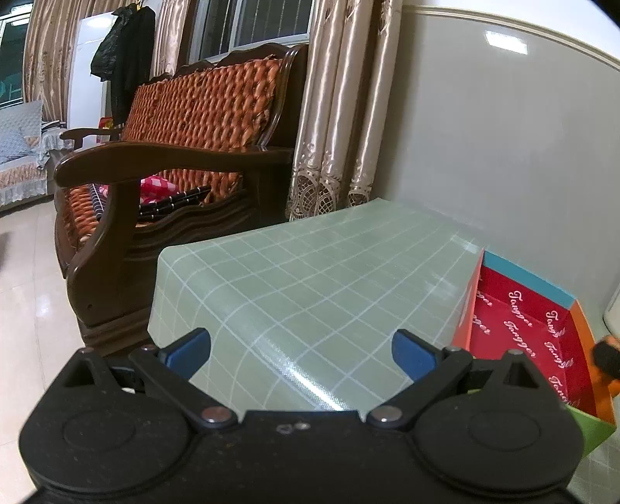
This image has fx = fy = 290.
depth of the tablecloth at 310,271 ... 32.9 cm
camera depth of the wooden sofa at 174,155 ... 49.3 cm
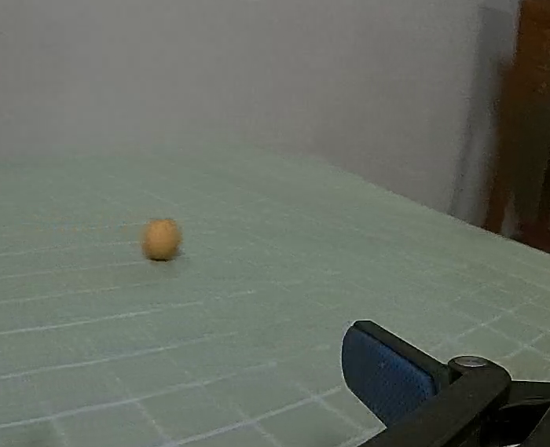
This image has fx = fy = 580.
depth of the small tan fruit at 161,240 ... 38.6 cm
camera depth of point 15,411 ... 21.6 cm
